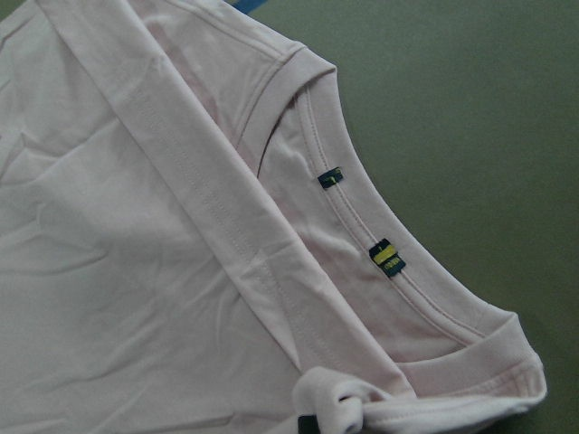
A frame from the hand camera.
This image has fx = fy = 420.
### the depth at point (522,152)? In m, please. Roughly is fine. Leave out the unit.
0.20

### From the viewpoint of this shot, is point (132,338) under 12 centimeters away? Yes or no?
No.

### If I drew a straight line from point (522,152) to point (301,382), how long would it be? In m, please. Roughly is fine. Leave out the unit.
0.15

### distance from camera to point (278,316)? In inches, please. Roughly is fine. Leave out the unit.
9

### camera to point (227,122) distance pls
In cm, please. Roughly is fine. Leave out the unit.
23

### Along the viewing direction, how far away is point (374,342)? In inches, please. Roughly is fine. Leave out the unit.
8

